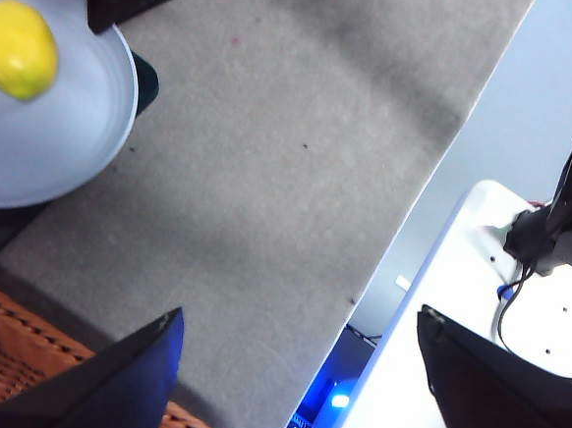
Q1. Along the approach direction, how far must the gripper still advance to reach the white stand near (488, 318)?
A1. 0.277 meters

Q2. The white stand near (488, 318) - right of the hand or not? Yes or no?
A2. yes

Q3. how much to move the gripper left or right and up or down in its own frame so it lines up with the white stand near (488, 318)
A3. right by 0.188 meters / down by 0.168 meters

